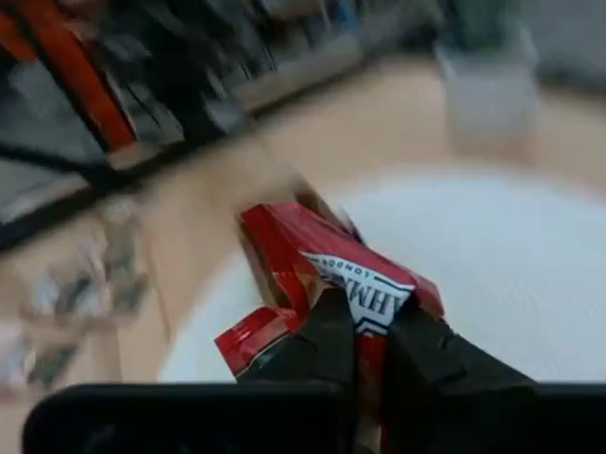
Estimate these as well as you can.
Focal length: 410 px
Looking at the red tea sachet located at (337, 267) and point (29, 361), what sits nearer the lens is the red tea sachet located at (337, 267).
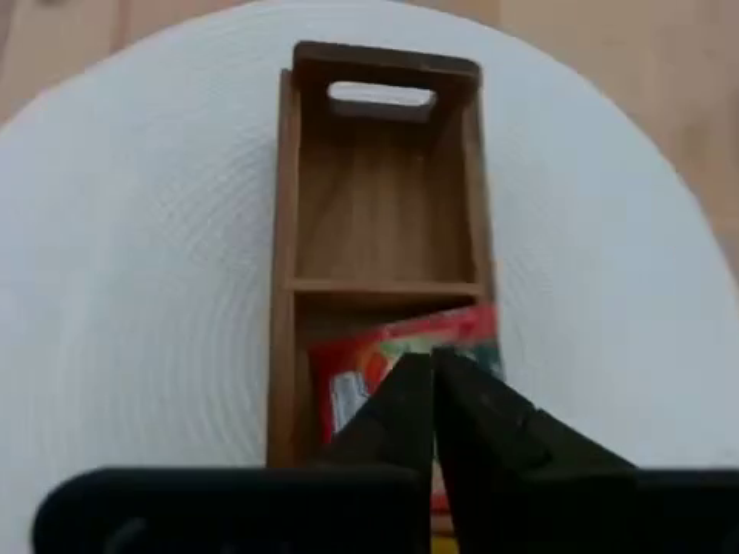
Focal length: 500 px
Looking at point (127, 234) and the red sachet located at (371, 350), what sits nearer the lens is the red sachet located at (371, 350).
